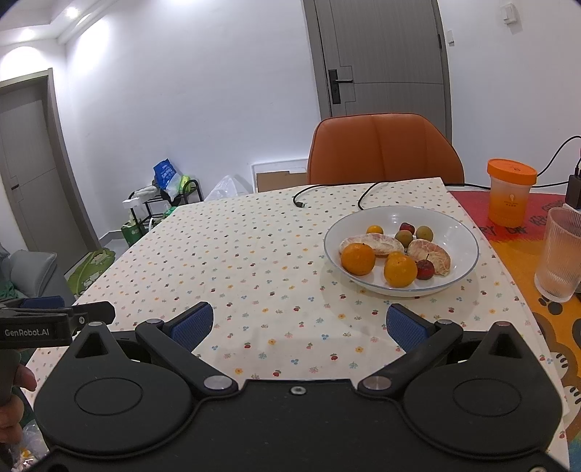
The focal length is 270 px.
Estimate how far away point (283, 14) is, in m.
1.296
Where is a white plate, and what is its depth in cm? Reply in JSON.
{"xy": [452, 236], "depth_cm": 33.9}
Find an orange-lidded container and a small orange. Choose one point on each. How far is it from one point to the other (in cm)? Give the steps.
Orange-lidded container: pixel (513, 179), depth ~ 33.1 cm
Small orange: pixel (358, 257), depth ~ 31.5 cm
Gap across the image ~ 30.4 cm
Depth gap = 33.1 - 31.5 = 1.6 cm
Straight-line distance = sqrt(gap across the image**2 + depth gap**2) = sqrt(30.4**2 + 1.6**2) = 30.4 cm
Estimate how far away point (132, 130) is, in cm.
181.7
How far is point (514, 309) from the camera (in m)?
0.228
